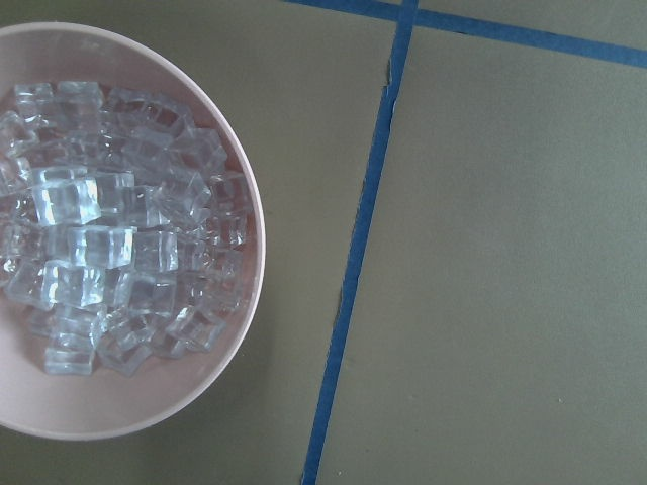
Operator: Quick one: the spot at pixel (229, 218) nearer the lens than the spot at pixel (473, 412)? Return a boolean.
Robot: true
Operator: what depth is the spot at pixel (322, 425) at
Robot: 0.327 meters
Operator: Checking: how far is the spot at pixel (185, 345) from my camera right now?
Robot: 0.274 meters
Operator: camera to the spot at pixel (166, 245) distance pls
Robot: 0.267 meters
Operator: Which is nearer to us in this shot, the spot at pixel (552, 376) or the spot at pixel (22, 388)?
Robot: the spot at pixel (22, 388)
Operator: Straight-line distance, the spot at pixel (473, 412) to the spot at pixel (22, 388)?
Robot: 0.280 meters
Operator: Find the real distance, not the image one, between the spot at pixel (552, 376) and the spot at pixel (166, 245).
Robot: 0.263 meters
